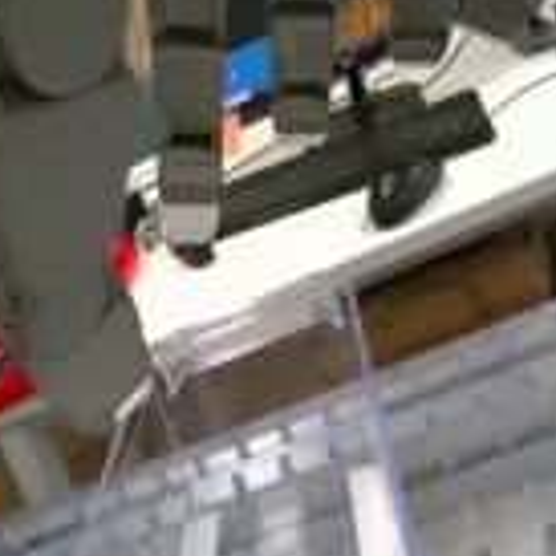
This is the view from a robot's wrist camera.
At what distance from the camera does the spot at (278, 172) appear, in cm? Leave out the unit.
85.8
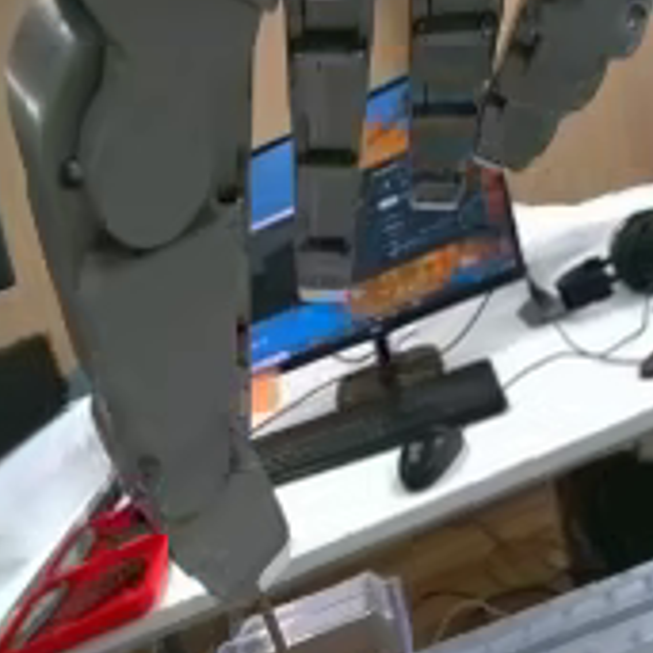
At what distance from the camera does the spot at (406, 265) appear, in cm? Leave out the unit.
97.2
